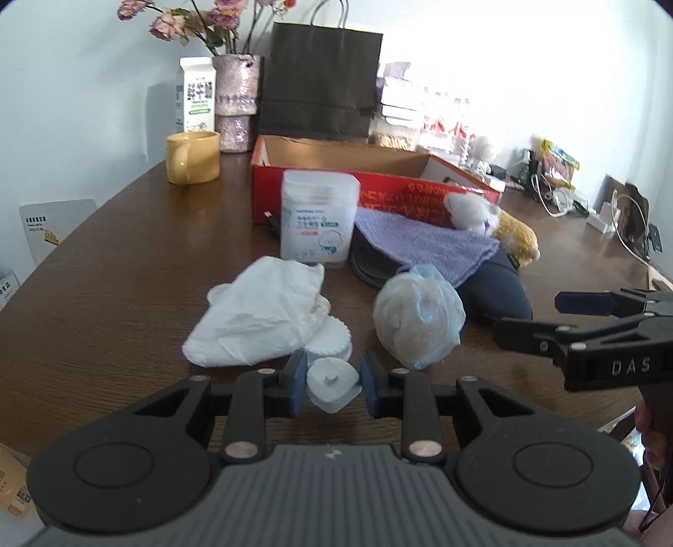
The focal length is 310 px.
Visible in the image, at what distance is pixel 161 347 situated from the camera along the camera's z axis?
0.621 feet

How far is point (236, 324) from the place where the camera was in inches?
7.26

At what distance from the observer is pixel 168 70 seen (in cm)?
60.9

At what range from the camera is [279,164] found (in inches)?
20.76

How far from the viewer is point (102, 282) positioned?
0.234 metres

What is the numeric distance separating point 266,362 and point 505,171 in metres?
0.929

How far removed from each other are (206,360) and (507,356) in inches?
8.84

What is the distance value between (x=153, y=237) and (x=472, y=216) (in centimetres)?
35.0

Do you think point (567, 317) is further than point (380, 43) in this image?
No

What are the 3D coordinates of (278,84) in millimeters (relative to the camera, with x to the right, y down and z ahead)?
(-124, -438, 596)

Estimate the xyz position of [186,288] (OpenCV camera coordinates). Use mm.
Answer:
(-125, 6, 245)

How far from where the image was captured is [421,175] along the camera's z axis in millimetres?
584

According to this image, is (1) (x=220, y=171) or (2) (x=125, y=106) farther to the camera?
(2) (x=125, y=106)

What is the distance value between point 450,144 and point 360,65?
0.338m

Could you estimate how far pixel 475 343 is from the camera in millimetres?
233

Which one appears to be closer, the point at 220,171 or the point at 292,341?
the point at 292,341

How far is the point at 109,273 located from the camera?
24.6 cm

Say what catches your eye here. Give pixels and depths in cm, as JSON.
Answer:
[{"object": "brown worktop", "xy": [118, 261], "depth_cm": 26.3}, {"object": "small white cap", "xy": [332, 388], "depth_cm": 13.7}]
